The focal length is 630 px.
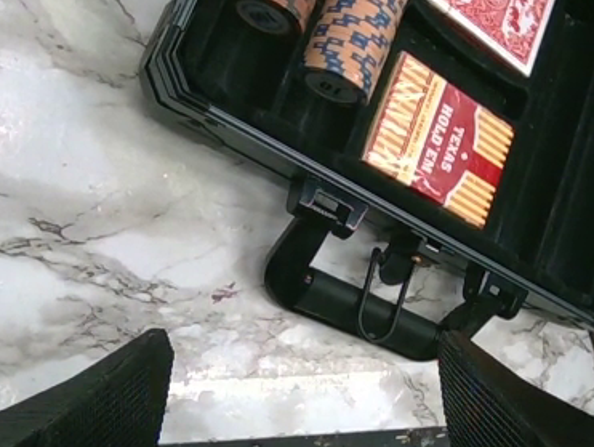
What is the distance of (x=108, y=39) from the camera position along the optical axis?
0.297m

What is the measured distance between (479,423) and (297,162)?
0.192 m

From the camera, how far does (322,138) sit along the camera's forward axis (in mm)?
329

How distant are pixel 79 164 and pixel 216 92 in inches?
2.82

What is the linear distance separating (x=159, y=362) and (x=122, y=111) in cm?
18.7

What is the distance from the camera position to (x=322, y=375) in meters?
0.347

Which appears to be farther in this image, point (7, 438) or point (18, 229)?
point (18, 229)

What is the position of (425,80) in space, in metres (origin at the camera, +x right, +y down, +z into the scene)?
(0.070, -0.077, 0.342)

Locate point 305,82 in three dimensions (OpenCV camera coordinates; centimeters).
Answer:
(0.4, -7.0, 31.7)

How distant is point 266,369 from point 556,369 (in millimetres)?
226

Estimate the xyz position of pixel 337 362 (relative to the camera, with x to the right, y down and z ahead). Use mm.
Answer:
(23, 79, 351)

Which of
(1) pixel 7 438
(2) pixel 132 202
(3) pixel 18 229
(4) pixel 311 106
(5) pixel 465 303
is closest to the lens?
(1) pixel 7 438

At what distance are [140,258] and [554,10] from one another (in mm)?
296

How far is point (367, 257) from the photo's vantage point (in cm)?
34.9

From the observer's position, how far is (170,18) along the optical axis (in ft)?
0.870

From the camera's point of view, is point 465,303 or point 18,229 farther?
point 465,303

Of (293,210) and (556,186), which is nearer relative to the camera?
(293,210)

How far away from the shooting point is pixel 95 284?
294mm

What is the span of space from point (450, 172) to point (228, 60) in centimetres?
13.5

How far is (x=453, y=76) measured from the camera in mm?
368

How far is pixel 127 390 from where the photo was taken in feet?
0.385

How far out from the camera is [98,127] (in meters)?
0.295

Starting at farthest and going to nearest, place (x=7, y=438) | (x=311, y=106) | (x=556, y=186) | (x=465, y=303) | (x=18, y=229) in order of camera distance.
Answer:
(x=556, y=186)
(x=465, y=303)
(x=311, y=106)
(x=18, y=229)
(x=7, y=438)
